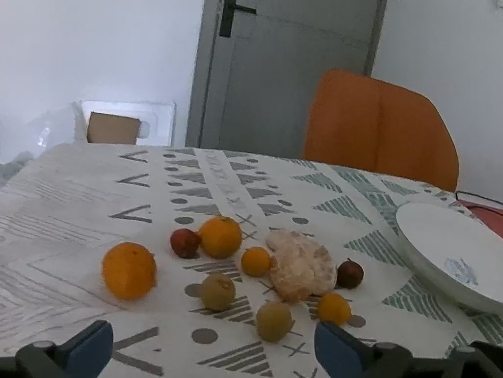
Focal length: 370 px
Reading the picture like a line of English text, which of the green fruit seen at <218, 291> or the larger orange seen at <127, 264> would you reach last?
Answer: The green fruit
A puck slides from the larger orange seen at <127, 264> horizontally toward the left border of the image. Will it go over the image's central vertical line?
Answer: No
